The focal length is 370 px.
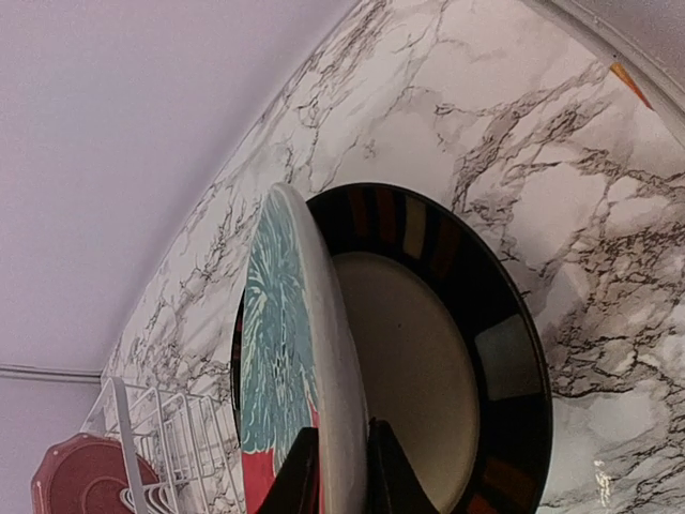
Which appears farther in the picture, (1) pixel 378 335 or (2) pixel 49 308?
(2) pixel 49 308

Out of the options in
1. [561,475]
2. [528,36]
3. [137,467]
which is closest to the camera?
[561,475]

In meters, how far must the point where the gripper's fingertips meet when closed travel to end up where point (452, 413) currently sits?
0.064

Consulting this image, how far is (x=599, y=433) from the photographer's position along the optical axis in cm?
12.2

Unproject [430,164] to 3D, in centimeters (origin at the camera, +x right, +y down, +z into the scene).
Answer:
(5.9, -5.4, 21.4)

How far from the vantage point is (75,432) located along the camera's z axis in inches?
29.71

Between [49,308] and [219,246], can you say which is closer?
[219,246]

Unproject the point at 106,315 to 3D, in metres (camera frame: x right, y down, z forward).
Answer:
(-0.463, 0.125, 0.650)

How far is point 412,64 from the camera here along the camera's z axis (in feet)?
0.767

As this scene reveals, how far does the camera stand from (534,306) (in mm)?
158

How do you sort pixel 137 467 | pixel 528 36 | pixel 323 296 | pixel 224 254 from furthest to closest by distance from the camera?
pixel 224 254 > pixel 137 467 > pixel 528 36 > pixel 323 296

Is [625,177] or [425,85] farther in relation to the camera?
[425,85]

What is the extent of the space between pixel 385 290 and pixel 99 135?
367 millimetres

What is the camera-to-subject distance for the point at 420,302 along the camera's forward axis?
0.155 meters

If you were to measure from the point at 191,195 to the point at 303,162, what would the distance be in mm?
228

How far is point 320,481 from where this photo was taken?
0.072m

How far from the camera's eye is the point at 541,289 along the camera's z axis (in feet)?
0.516

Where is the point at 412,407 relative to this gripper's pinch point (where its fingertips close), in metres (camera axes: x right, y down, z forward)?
(0.034, 0.015, 0.057)

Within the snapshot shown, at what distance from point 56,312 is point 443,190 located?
74.1 cm

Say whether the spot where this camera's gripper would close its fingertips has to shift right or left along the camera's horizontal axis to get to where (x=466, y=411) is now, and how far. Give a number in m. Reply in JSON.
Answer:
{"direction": "right", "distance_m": 0.051}

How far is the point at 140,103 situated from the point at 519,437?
1.365 ft

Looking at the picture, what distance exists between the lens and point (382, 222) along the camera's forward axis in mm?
168

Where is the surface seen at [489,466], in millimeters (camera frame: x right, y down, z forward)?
(57, 78, 112)

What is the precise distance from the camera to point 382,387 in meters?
0.164

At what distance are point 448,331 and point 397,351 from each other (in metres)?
0.029

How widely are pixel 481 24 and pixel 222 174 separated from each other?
0.321 metres

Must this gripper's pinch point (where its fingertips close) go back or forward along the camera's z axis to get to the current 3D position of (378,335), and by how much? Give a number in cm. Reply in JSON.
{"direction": "forward", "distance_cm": 7.6}
